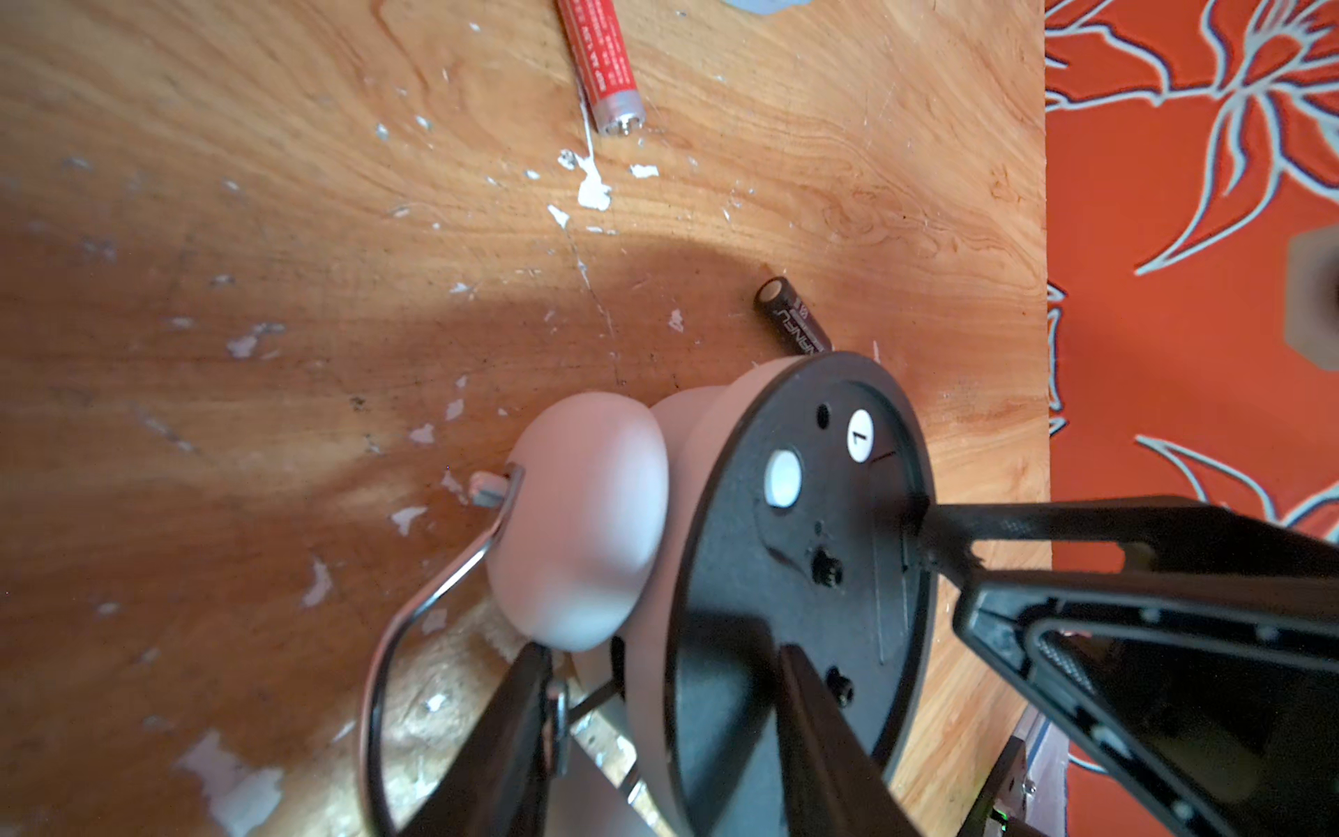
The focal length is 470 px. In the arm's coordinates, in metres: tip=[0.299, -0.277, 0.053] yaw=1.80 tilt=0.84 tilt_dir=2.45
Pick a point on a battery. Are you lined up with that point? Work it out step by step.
Battery: pixel (607, 42)
Going straight down, the gripper lands at: (678, 670)
Error right in the picture ≈ 0.002 m
Error up in the picture ≈ 0.134 m
Picture right, in the arm's axes = (cos(yaw), sin(yaw)) = (cos(1.80), sin(1.80)) = (-0.227, 0.974)
Picture up, in the arm's axes = (-sin(yaw), cos(yaw)) = (-0.974, -0.227)
Move = error right · picture right + error up · picture up = 0.002 · (-0.227, 0.974) + 0.134 · (-0.974, -0.227) = (-0.131, -0.028) m
Goal = tip + move = (0.299, -0.277) + (-0.131, -0.028) = (0.168, -0.305) m
Length of the move = √((-0.131)² + (-0.028)²) = 0.134 m
Lined up (within 0.02 m)? 0.134 ≥ 0.02, so no
